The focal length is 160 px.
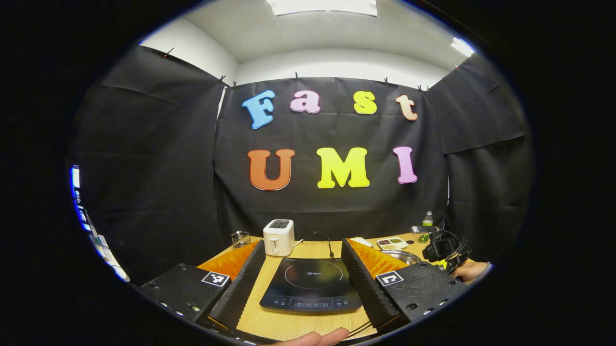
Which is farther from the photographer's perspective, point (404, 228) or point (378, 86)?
point (378, 86)

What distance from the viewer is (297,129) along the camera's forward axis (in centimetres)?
97.8

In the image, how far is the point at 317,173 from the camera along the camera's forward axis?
3.139 ft

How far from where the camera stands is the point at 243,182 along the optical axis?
92.5 cm

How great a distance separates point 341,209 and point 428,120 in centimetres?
112.0

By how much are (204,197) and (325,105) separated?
1.074 meters

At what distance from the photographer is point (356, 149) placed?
3.205 feet

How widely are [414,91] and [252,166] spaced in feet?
5.245

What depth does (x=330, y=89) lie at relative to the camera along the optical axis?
1.012 m

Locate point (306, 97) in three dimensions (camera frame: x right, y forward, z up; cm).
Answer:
(-0.1, 99.9, 65.1)

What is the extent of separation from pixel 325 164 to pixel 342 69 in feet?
4.225

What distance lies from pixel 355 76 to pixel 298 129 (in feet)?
3.271

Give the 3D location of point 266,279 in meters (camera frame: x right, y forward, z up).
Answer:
(-0.137, 0.399, -0.404)

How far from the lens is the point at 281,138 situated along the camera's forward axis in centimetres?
96.8

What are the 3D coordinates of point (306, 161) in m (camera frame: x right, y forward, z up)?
(-0.001, 0.962, 0.100)

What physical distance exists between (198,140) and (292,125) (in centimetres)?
63.0

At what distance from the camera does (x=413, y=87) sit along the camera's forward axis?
105.4 centimetres

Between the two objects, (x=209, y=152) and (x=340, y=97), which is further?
(x=340, y=97)

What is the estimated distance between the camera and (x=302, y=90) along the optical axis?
1006 millimetres

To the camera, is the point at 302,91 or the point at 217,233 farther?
the point at 302,91

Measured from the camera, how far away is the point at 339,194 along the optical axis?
36.80 inches
